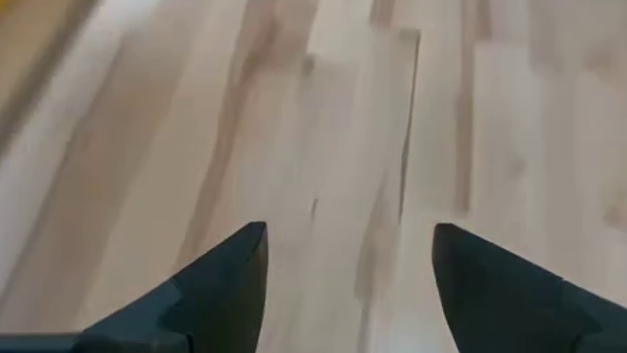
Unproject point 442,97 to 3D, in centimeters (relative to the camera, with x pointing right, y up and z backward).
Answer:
(9.7, 6.0, -34.2)

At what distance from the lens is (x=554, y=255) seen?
0.953 ft

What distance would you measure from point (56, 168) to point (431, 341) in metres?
0.27

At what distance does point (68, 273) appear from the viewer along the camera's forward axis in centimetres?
27.7

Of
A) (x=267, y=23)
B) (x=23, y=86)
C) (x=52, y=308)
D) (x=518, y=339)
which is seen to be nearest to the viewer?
(x=518, y=339)

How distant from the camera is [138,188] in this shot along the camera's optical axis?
0.993 feet

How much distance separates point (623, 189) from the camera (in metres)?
0.31

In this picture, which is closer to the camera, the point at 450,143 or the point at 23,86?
the point at 23,86

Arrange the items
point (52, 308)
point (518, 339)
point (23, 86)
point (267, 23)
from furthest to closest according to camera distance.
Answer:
point (267, 23) → point (52, 308) → point (23, 86) → point (518, 339)

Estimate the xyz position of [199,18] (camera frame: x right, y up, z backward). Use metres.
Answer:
(-0.094, 0.130, -0.369)

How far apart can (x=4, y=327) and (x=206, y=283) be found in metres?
0.26

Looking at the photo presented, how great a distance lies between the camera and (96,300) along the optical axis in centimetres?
27.1

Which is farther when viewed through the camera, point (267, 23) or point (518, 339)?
point (267, 23)

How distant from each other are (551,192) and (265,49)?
0.23 meters

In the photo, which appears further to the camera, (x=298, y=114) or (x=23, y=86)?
(x=298, y=114)

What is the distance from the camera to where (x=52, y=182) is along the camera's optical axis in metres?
0.30

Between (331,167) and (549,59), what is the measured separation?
20.3 centimetres

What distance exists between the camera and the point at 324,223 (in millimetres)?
295

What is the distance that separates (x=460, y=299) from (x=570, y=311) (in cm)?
2.8

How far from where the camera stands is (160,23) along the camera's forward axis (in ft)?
1.20

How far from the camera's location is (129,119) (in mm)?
325

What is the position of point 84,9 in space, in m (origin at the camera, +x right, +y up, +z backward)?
(-0.095, 0.069, -0.184)

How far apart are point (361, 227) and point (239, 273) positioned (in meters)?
0.22
